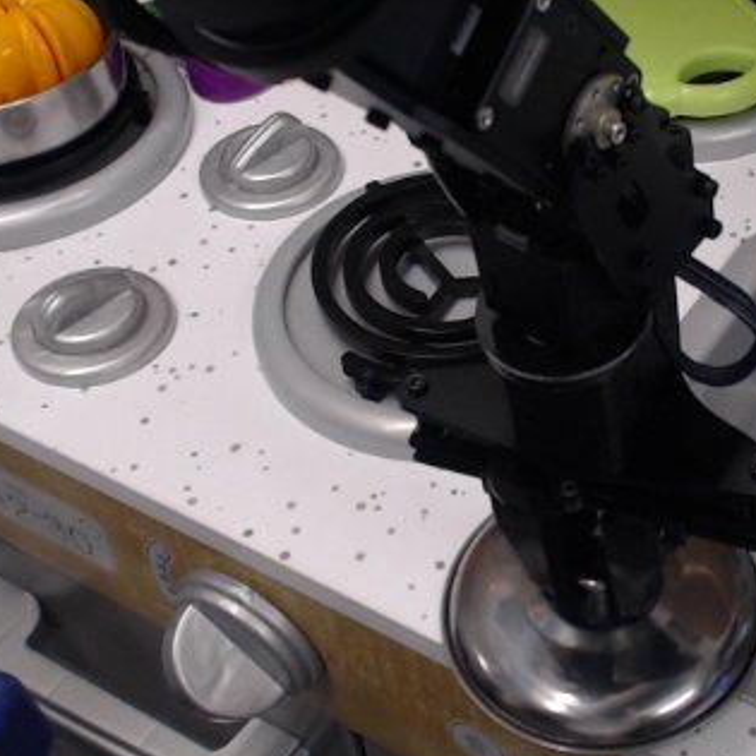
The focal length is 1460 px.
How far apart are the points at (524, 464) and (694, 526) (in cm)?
4.6
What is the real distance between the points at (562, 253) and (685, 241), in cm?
3.5
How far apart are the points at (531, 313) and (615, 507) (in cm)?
8.1
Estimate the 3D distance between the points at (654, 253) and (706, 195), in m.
0.020
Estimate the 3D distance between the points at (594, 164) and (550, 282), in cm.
3.9
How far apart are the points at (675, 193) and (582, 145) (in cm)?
4.3
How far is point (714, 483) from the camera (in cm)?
34.4
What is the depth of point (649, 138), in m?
0.279
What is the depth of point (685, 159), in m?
0.313
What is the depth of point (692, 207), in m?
0.308
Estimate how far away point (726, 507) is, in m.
0.360
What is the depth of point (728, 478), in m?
0.344
